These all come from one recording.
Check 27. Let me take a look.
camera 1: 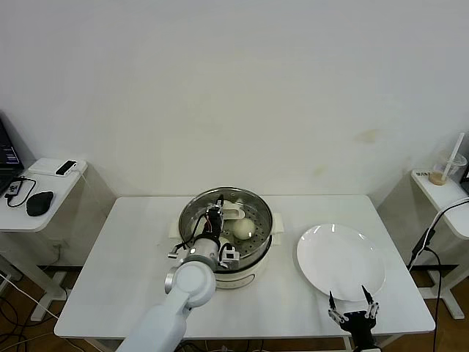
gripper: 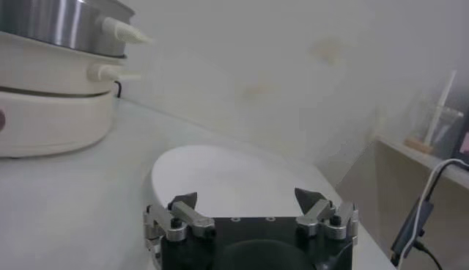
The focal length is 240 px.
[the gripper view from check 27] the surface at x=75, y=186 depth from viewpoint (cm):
30
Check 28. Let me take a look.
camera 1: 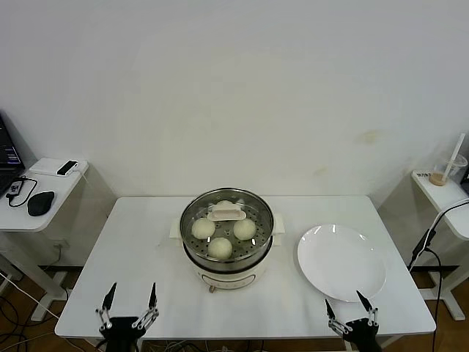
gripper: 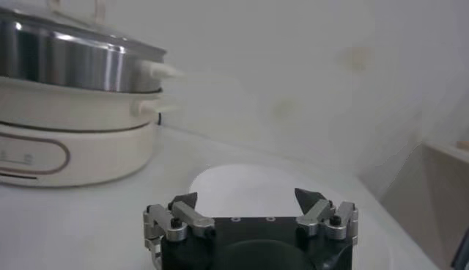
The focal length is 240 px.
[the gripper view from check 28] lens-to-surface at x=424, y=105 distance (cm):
66
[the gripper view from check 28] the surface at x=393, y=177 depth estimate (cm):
72
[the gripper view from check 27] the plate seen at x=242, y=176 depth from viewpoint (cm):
47
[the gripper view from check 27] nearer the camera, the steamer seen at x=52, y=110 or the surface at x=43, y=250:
surface at x=43, y=250
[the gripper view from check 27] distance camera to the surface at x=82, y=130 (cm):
35
